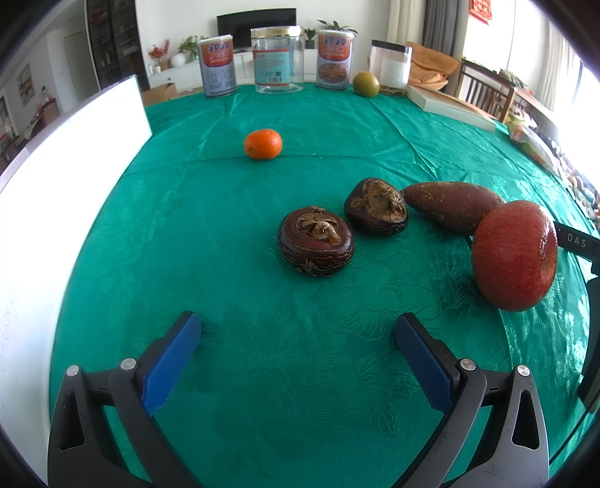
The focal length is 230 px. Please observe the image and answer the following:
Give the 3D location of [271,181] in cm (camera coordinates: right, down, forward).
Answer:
(-2.0, -5.3, 17.9)

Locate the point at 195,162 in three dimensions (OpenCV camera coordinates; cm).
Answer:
(-10.0, -8.4, 20.1)

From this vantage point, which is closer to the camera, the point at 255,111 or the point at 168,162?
the point at 168,162

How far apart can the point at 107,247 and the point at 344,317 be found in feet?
0.60

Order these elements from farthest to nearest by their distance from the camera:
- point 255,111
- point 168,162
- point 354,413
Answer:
1. point 255,111
2. point 168,162
3. point 354,413

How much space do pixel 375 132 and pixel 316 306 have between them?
0.734ft

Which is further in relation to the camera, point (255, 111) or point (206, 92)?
point (206, 92)

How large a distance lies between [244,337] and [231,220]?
0.263ft

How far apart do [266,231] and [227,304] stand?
0.05m

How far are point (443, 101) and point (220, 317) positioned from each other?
0.50 metres

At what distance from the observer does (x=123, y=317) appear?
0.11 metres

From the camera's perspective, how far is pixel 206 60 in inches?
10.93

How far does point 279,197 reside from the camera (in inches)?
6.61

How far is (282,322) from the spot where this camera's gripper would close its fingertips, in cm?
1.9

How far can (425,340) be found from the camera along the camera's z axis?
7.9 cm

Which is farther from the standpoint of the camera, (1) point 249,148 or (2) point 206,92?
(2) point 206,92

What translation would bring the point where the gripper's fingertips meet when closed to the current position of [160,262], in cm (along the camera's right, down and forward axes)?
(-8.9, -2.5, 0.2)

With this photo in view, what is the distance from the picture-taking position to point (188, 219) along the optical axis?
0.510 feet

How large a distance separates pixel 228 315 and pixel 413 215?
0.14 meters

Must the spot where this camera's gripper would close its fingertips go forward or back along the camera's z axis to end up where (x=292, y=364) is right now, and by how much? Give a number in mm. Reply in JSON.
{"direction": "back", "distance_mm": 30}

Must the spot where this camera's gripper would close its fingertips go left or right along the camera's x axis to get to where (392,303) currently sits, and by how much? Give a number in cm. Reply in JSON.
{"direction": "right", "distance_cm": 5.3}

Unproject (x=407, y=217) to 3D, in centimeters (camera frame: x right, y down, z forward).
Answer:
(7.1, -2.0, 13.6)

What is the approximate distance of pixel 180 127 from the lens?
0.856ft

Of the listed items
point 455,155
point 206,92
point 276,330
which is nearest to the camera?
point 276,330

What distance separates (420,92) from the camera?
331 millimetres

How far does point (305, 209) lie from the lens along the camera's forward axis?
131 millimetres

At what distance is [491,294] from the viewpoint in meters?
0.10
